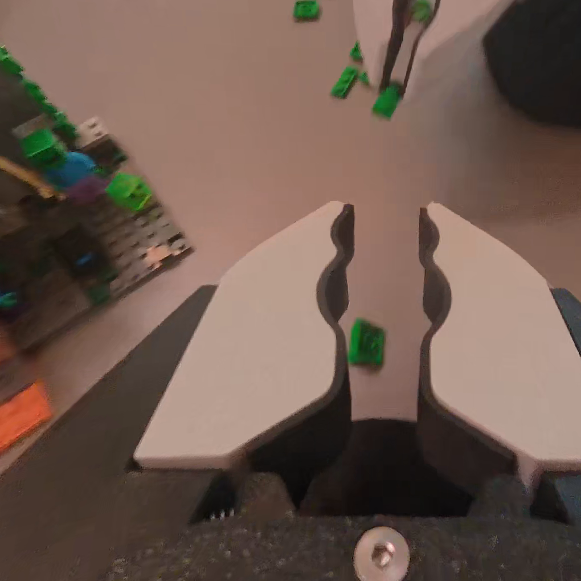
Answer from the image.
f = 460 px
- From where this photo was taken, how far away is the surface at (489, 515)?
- 55 millimetres
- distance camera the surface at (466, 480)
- 71 millimetres
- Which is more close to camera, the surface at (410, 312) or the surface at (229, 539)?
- the surface at (229, 539)
